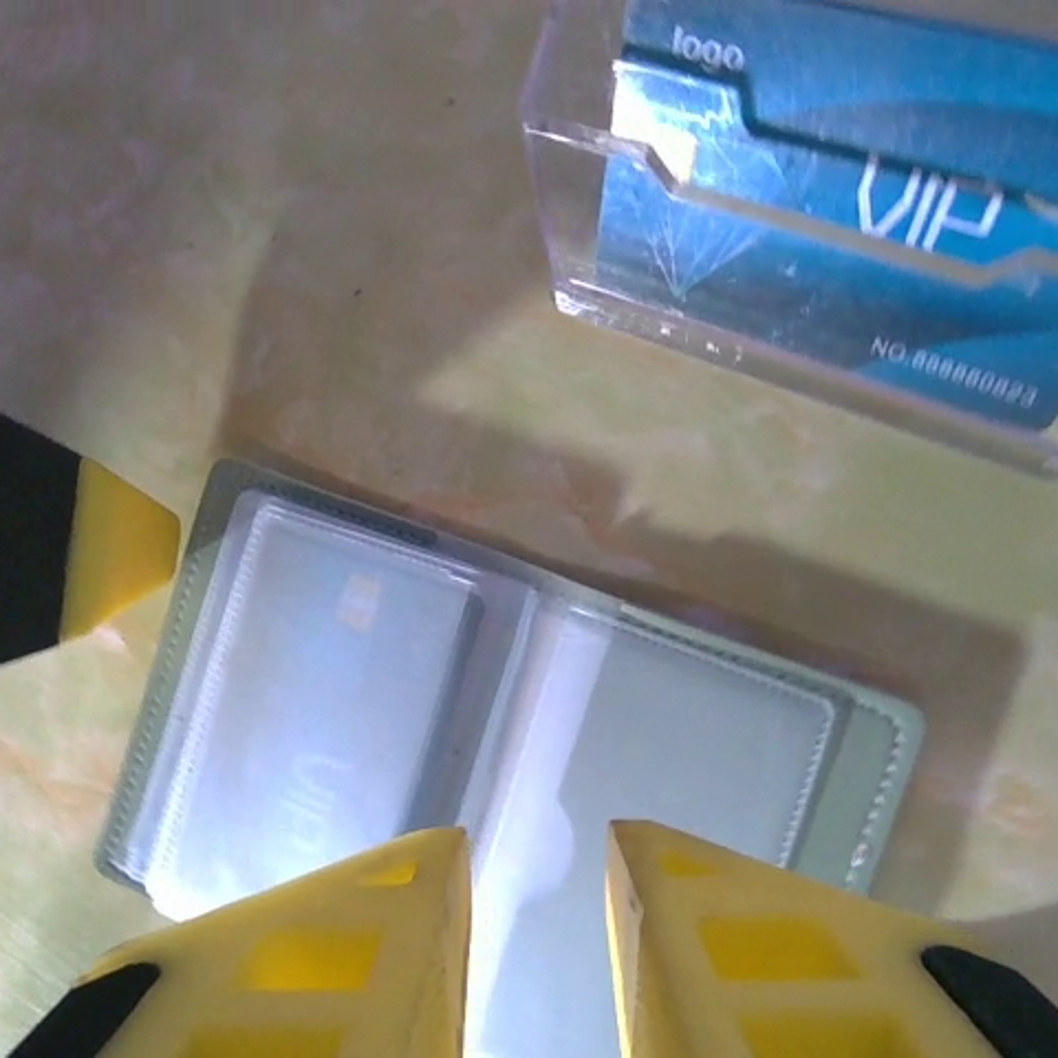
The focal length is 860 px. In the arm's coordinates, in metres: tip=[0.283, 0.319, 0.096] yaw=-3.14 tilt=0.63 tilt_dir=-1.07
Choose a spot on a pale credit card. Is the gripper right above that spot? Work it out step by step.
Pale credit card: at (340, 662)
Spot straight below the gripper: (664, 762)
Error right in the image ~ -0.066 m
Error up in the image ~ 0.019 m
Image right, in the arm's axes = (cos(yaw), sin(yaw)) = (cos(-3.14), sin(-3.14)) = (-1.000, -0.002)
Image up, in the arm's axes = (-sin(yaw), cos(yaw)) = (0.002, -1.000)
Move = error right * image right + error up * image up = -0.066 * (-1.000, -0.002) + 0.019 * (0.002, -1.000) = (0.066, -0.019) m
Target = tip + move = (0.283, 0.319) + (0.066, -0.019) = (0.349, 0.300) m
Distance to move = sqrt(0.066**2 + (-0.019)**2) = 0.069 m
Lined up (within 0.02 m)? 0.069 >= 0.02, so no
